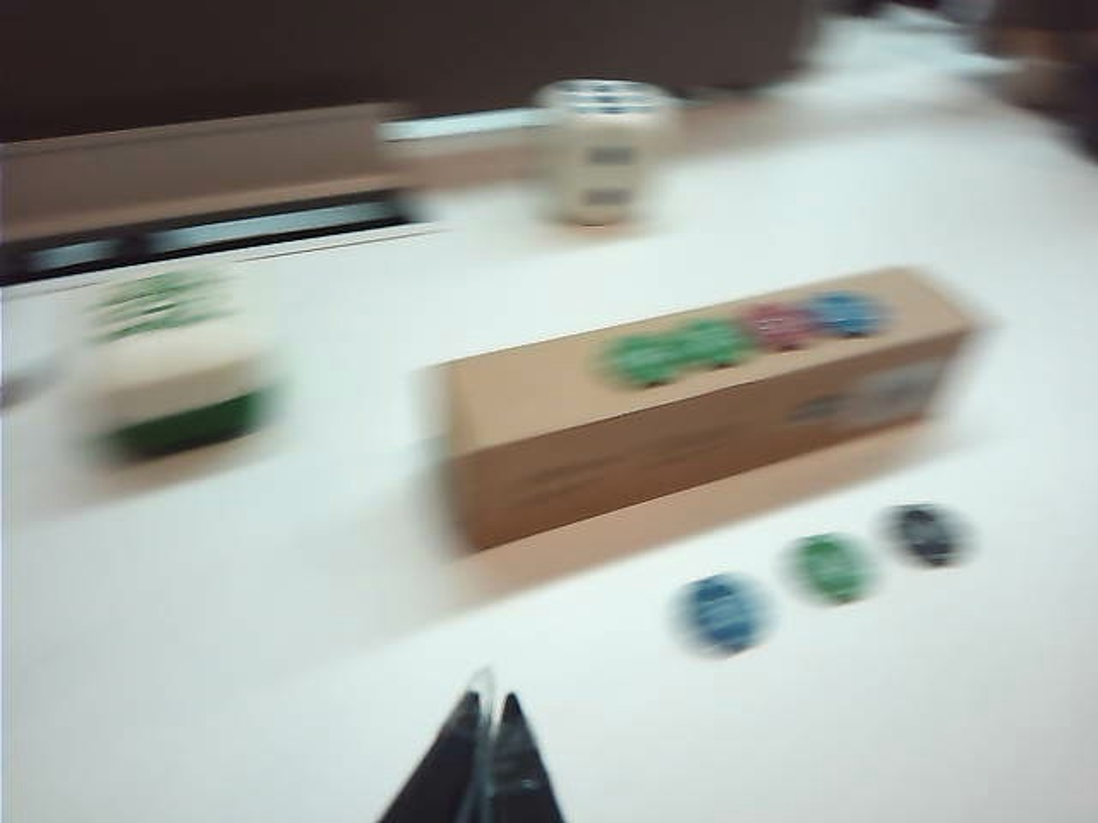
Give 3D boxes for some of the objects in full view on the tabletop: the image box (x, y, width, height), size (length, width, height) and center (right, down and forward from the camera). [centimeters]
cardboard box: [444, 269, 530, 278], [28.1, 6.6, 6.8], [8.1, -0.5, 40.9] cm

